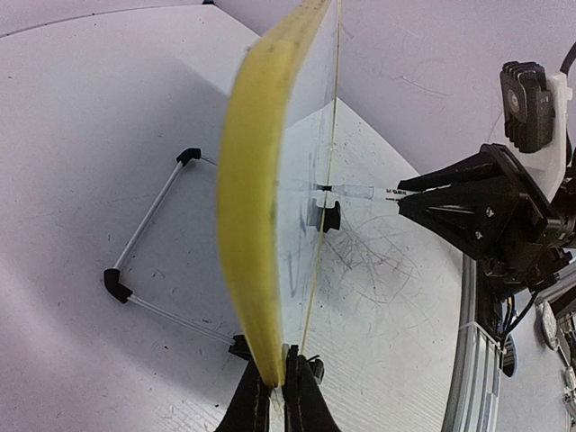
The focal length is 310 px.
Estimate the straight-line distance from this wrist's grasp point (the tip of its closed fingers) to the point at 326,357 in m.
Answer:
0.166

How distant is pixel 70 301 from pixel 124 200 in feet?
0.307

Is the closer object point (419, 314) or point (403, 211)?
point (403, 211)

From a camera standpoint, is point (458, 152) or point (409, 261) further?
point (458, 152)

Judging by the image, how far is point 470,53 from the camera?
42.6 cm

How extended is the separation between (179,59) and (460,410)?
1.876ft

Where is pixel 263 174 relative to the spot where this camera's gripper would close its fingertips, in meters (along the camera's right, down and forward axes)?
(-0.002, -0.056, -0.056)

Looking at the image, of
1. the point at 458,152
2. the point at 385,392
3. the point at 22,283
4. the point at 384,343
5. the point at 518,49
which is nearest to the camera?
the point at 22,283

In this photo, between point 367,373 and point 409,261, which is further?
point 409,261

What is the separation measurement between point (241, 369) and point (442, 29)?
588 millimetres

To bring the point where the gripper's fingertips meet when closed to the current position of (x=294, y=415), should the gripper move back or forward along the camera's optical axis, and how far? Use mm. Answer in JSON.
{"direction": "back", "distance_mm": 32}

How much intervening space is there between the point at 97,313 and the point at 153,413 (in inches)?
2.92

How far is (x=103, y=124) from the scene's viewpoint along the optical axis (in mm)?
253

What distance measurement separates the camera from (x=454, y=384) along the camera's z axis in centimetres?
29.1

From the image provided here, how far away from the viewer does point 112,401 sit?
0.143m

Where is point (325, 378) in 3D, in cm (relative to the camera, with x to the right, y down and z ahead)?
(3.7, 13.9, 22.6)

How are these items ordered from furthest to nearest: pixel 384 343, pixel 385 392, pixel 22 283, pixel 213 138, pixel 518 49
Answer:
pixel 518 49 > pixel 213 138 > pixel 384 343 > pixel 385 392 > pixel 22 283

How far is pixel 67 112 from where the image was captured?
0.237 metres

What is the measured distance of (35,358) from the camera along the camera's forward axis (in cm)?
13.1

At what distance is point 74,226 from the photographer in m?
0.191

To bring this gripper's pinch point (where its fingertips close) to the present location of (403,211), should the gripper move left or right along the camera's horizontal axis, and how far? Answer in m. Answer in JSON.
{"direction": "right", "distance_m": 0.086}

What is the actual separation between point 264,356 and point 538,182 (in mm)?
216

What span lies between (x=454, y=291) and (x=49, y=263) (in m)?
0.485

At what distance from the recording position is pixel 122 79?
0.298m

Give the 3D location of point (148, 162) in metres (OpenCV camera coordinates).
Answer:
(-0.119, -0.043, 0.258)

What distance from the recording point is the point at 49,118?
222mm

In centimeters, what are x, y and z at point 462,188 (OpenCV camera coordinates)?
(12.1, -1.5, 17.9)
